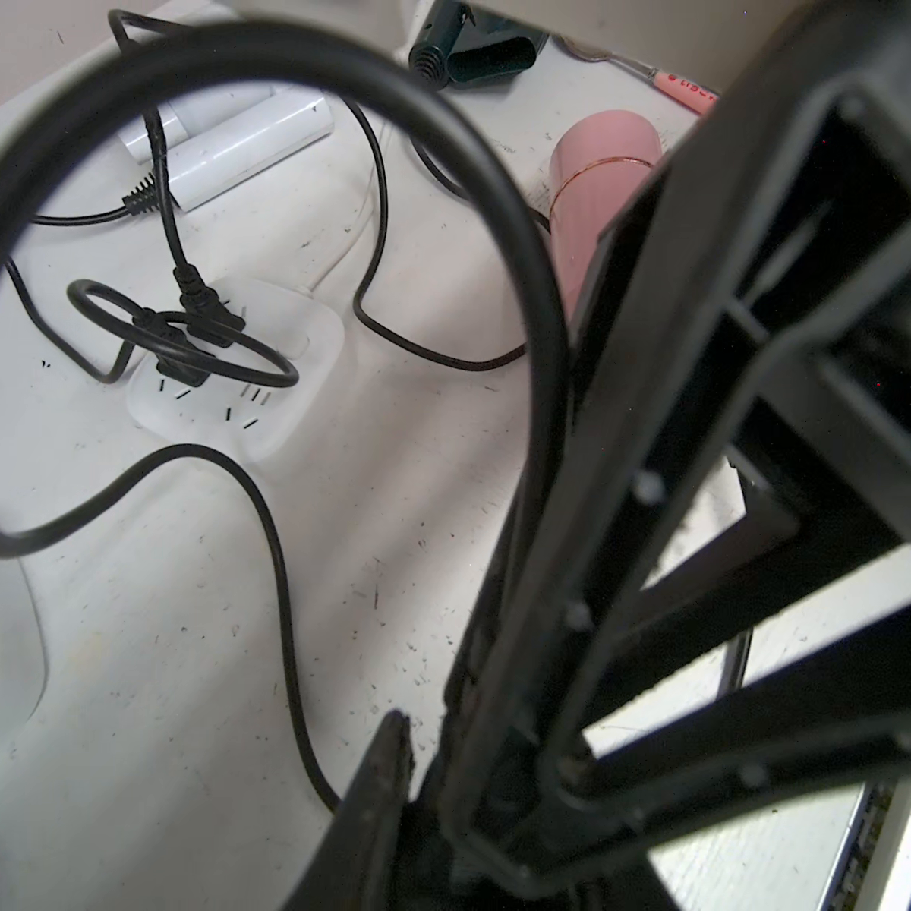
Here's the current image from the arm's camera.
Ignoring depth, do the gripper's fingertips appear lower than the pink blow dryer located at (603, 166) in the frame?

yep

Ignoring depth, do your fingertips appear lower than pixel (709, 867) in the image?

nope

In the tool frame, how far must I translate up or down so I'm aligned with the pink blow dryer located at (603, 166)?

89 mm up

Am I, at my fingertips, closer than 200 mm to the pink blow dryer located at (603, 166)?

nope

